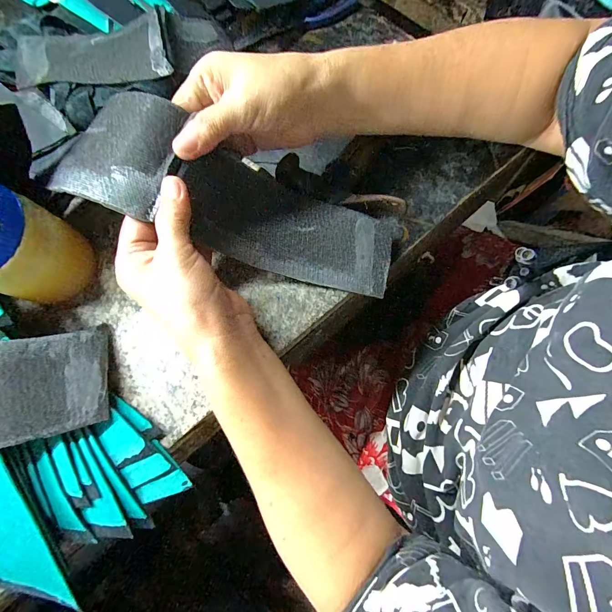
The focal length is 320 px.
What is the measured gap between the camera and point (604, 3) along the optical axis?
43.1 centimetres

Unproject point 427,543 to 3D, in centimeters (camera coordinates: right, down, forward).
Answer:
(8.7, 17.1, 22.9)

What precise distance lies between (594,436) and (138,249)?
0.973 feet

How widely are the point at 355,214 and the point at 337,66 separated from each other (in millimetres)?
105

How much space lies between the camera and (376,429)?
39.2 centimetres

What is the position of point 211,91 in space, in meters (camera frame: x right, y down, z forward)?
(-0.065, -0.146, 0.218)

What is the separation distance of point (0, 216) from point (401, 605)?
350mm

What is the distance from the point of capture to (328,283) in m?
0.264

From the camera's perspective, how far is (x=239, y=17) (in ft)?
1.215

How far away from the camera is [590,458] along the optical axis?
16.7 centimetres

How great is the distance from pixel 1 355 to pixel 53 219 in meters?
0.115

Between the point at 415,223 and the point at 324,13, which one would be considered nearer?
the point at 415,223

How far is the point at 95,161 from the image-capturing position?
0.215 m

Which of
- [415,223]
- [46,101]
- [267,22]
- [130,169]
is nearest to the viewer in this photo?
[130,169]

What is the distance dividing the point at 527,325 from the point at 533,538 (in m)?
0.172

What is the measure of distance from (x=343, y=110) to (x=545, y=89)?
0.507 feet

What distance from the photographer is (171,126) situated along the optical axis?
0.707ft

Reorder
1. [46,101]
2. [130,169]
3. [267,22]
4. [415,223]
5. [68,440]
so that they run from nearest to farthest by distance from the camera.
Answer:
[130,169] < [68,440] < [415,223] < [46,101] < [267,22]

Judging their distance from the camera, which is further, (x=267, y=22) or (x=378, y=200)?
(x=267, y=22)

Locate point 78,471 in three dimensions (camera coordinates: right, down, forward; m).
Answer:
(-0.165, 0.120, 0.231)

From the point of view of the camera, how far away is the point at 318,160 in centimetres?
32.9

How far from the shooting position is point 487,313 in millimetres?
318

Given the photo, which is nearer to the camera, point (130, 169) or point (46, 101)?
point (130, 169)
